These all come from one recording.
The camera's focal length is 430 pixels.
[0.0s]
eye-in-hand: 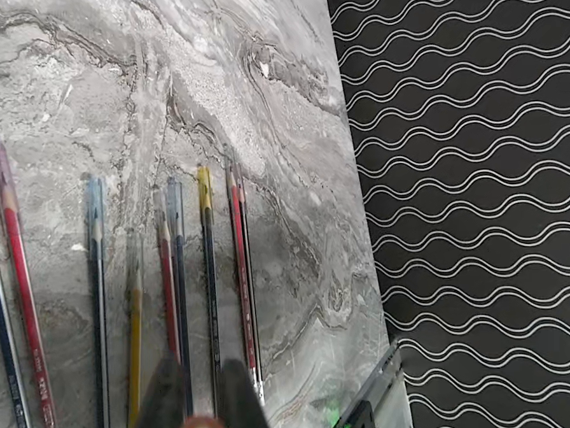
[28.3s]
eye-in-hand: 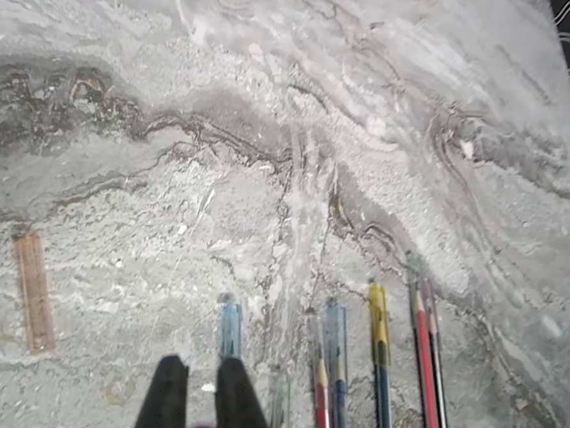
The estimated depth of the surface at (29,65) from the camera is 18.3 centimeters.
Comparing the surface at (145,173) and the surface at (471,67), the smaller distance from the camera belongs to the surface at (145,173).
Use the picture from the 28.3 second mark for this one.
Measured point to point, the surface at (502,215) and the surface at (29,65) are 43.1 centimeters apart.
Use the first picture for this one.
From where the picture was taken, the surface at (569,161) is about 67.6 centimeters away.
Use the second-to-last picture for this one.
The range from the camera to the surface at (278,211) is 48.5 centimeters.
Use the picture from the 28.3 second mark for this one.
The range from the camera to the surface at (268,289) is 26.3 centimeters.
